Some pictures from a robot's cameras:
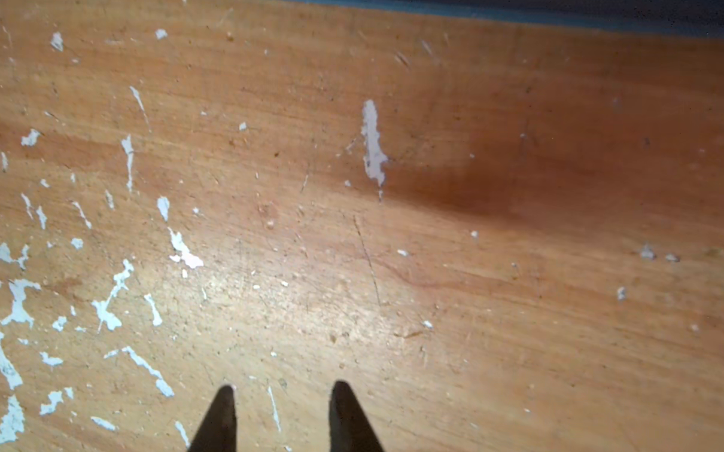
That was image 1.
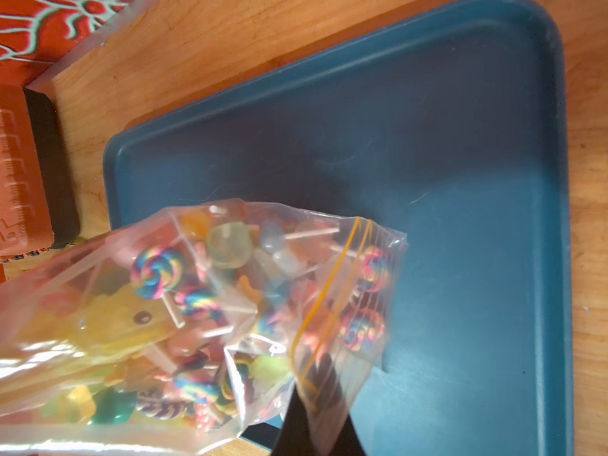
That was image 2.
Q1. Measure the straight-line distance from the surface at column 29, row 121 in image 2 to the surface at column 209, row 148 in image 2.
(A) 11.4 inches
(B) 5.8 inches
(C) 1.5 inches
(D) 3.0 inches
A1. (A) 11.4 inches

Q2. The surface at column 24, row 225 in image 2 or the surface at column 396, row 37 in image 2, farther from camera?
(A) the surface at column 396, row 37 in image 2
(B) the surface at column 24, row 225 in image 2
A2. (B) the surface at column 24, row 225 in image 2

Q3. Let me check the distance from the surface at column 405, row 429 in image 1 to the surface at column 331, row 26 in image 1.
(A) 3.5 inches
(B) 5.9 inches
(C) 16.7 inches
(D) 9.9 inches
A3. (B) 5.9 inches

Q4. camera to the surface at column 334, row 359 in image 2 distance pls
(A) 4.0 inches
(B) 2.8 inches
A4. (B) 2.8 inches

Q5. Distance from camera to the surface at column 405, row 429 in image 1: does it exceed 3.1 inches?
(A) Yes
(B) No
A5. (A) Yes

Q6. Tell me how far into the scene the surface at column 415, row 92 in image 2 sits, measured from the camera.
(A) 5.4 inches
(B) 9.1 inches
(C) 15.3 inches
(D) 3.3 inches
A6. (A) 5.4 inches

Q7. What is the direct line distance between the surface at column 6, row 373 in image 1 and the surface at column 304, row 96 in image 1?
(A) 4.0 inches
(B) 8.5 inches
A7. (B) 8.5 inches

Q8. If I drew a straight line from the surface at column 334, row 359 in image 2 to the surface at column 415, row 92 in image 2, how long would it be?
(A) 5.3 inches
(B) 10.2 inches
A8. (A) 5.3 inches

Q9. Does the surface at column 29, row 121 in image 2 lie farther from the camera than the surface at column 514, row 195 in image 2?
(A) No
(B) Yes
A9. (B) Yes

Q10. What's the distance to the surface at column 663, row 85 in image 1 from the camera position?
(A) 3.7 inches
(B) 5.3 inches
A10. (B) 5.3 inches

